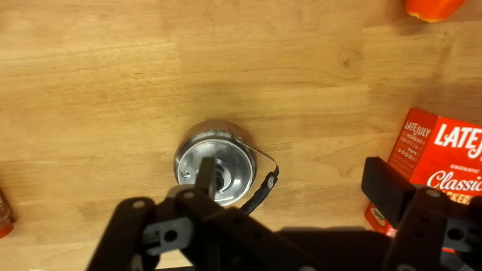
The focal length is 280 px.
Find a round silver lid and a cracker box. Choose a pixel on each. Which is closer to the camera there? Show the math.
Round silver lid: pixel (213, 144), depth ≈ 33.6 cm
Cracker box: pixel (435, 156), depth ≈ 37.4 cm
Compare the depths: 33.6 < 37.4
Answer: round silver lid
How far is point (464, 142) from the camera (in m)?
0.369
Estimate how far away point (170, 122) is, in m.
0.403
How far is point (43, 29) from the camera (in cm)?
35.3
